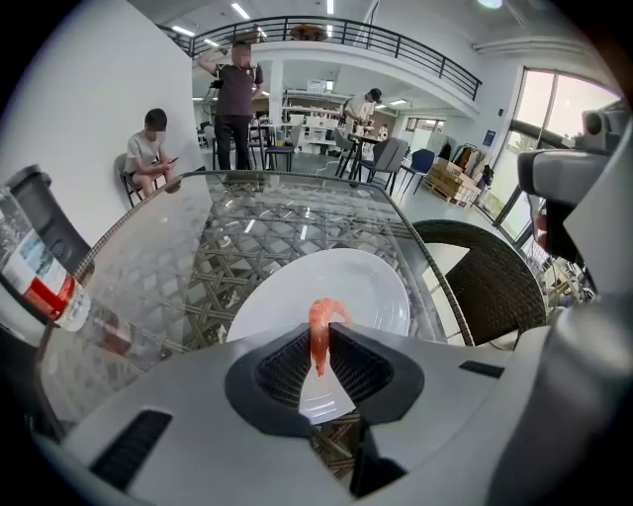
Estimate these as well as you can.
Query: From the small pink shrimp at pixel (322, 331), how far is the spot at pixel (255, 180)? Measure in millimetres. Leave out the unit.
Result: 374
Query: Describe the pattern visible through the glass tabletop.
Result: It is a woven, lattice-like pattern of crisscrossing strips.
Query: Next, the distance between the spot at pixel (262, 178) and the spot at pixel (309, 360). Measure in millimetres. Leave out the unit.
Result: 397
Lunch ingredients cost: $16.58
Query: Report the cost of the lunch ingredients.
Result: $16.58
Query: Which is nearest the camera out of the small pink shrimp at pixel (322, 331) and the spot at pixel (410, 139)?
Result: small pink shrimp at pixel (322, 331)
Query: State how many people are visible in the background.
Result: There are three people in the background.
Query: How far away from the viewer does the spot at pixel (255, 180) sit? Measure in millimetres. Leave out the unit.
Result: 340
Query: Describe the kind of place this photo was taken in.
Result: It is a bright, open indoor space with white walls, large windows and a railed upper level.
